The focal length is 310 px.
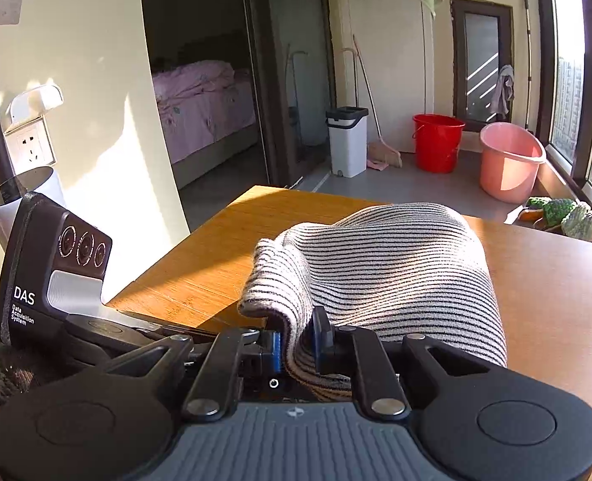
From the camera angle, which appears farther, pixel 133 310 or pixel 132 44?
pixel 132 44

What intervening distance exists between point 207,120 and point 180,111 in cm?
24.3

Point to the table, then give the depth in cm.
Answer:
[229,242], 38.5 cm

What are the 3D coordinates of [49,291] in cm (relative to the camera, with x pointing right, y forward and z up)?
(-12.5, 12.2, -2.6)

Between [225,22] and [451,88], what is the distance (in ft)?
4.992

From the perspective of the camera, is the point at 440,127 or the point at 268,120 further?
the point at 440,127

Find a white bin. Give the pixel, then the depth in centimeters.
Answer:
(347, 141), 171.3 centimeters

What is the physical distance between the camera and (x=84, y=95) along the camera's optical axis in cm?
49.8

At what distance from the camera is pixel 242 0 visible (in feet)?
3.624

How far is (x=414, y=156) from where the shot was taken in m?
2.065

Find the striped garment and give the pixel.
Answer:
(398,271)

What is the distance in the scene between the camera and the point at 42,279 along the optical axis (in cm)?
12.0

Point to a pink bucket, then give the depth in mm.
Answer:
[509,162], 1331 mm

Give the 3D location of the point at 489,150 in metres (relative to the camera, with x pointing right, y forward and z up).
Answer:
(1.049, 1.427, 0.492)

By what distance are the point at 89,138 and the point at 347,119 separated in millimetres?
1404

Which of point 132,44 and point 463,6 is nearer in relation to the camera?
point 132,44

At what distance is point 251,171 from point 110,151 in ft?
4.490

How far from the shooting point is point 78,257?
0.506ft

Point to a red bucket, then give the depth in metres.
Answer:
[438,141], 1.708 metres

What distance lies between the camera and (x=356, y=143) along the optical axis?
1.768 metres

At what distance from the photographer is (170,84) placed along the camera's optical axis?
1405 mm

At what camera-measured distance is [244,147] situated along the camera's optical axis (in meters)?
2.252
